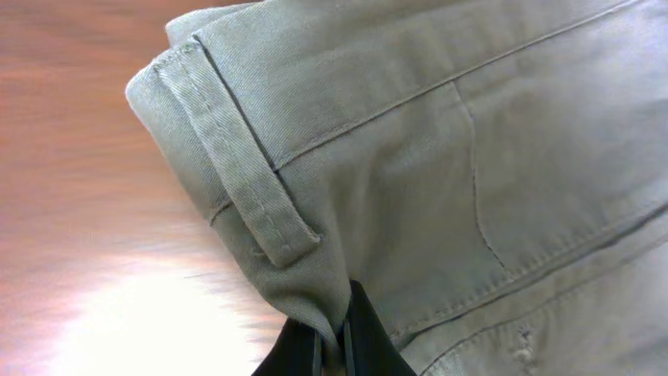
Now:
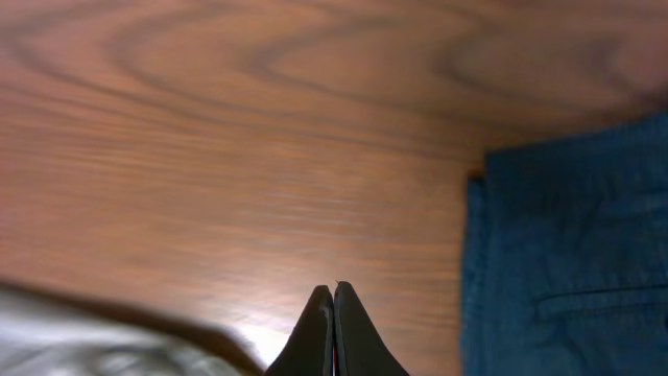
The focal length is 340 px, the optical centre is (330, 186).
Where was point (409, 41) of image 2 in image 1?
out of view
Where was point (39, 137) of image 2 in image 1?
out of view
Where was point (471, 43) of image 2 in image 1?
out of view
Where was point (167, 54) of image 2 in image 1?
out of view
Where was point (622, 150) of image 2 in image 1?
out of view
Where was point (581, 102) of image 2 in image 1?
out of view
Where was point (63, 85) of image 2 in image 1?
out of view
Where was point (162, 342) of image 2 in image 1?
out of view
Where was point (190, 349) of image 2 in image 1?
out of view
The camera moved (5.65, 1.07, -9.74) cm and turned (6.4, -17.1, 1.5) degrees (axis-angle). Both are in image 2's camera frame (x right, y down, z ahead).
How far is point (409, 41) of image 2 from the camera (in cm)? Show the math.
Match in image 1: out of view, so can't triangulate
Depth by eye ≈ 22.4 cm
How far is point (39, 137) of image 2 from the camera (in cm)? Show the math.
Match in image 1: out of view, so can't triangulate
Depth by eye ≈ 24.7 cm
